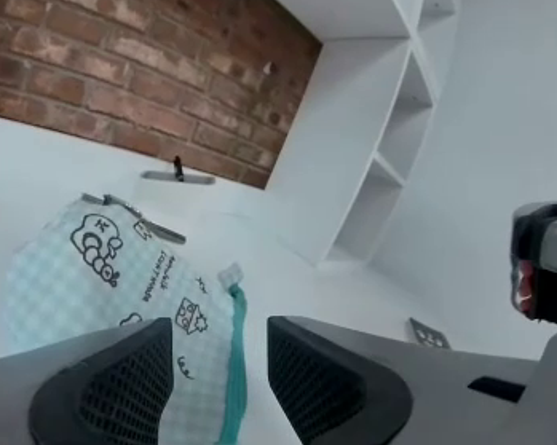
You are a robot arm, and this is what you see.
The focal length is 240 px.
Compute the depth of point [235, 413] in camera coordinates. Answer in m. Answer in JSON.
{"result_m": 0.127}
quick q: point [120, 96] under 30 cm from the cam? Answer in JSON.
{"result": false}
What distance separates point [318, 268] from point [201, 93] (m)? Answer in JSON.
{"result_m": 0.462}
